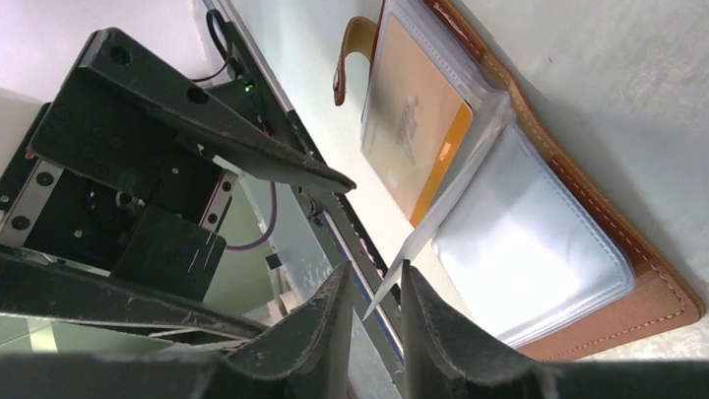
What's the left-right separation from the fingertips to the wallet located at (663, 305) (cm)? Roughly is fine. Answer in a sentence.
Laterally, the wallet located at (663, 305) lies away from the gripper tips by 8 cm to the right.
